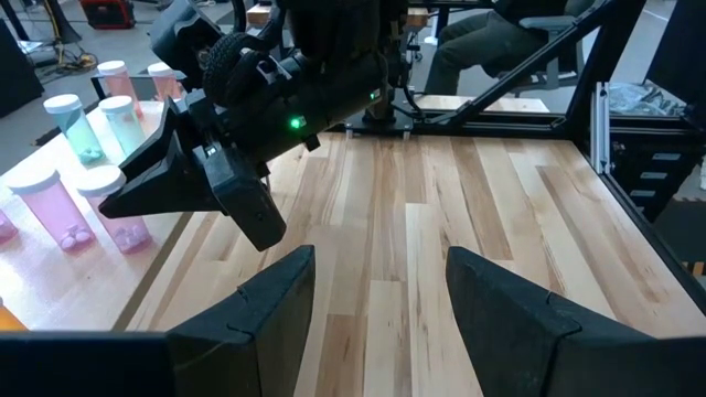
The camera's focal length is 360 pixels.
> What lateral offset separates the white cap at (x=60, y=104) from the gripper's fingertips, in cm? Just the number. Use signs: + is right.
-28.0
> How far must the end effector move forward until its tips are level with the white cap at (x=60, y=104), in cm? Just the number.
23.5
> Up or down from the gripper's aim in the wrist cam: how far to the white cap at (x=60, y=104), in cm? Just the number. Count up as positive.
2.9
